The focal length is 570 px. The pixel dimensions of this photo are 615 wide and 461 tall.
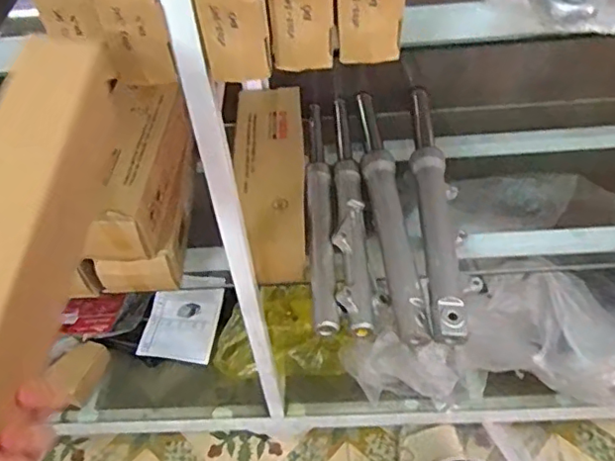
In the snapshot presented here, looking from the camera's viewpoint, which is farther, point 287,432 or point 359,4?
point 287,432

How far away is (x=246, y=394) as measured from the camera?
118.4cm

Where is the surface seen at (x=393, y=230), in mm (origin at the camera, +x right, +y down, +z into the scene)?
(123, -1, 823)

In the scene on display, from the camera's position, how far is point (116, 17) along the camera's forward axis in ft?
1.497

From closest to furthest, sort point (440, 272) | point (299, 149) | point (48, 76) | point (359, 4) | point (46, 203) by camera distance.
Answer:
point (46, 203) < point (48, 76) < point (359, 4) < point (440, 272) < point (299, 149)

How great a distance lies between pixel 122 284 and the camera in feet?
2.502

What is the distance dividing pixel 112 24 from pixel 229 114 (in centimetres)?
47.6

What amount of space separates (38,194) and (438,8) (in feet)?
1.360

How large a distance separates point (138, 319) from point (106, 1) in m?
0.813

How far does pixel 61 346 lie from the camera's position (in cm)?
107.0

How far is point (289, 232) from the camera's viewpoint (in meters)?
0.759

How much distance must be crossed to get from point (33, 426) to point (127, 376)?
2.915 ft

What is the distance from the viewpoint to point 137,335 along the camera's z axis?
1.151 meters

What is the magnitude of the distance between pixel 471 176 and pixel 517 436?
509 mm

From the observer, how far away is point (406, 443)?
106.9cm

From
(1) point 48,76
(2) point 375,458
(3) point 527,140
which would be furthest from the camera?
(2) point 375,458

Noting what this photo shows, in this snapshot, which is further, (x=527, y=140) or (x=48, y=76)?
(x=527, y=140)

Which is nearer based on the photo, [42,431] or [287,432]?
[42,431]

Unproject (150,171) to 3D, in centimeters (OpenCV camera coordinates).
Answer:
(-20.2, -7.6, 72.8)

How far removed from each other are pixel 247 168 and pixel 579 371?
59.9cm

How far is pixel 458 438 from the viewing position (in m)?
1.076

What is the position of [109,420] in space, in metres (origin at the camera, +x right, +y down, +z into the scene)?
(-0.377, 0.363, 1.081)

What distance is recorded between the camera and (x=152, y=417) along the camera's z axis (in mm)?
1068
